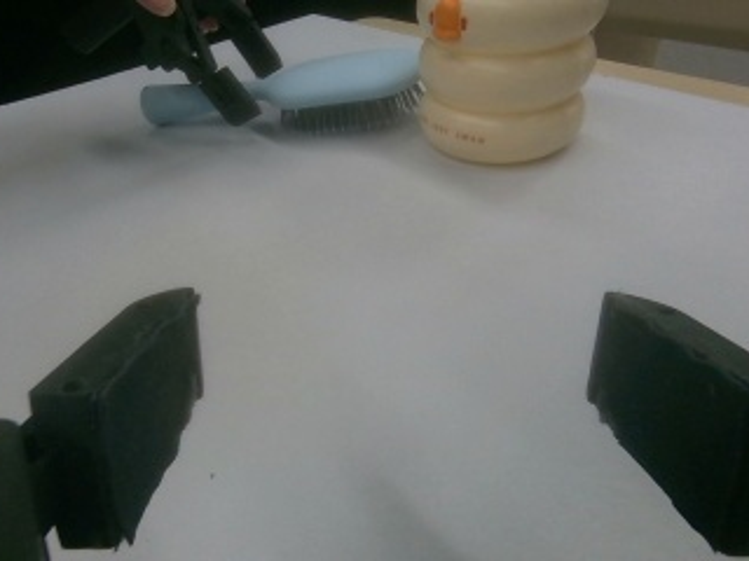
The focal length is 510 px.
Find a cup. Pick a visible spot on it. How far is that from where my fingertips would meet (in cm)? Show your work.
Where the fingertips would meet: pixel (388, 309), depth ≈ 11.2 cm
Cup: pixel (506, 80), depth ≈ 27.6 cm
Ahead = object depth - fingertip depth = 27.6 - 11.2 = 16.4 cm
Right of the fingertips ≈ 7.8 cm
Down from the fingertips ≈ -11.5 cm
Distance = sqrt(ahead^2 + right^2 + down^2) = sqrt(16.4^2 + 7.8^2 + (-11.5)^2) = 21.5 cm
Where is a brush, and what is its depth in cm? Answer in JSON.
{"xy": [345, 80], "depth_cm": 35.1}
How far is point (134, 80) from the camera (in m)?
0.493
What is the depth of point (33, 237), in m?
0.298
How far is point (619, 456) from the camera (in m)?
0.166
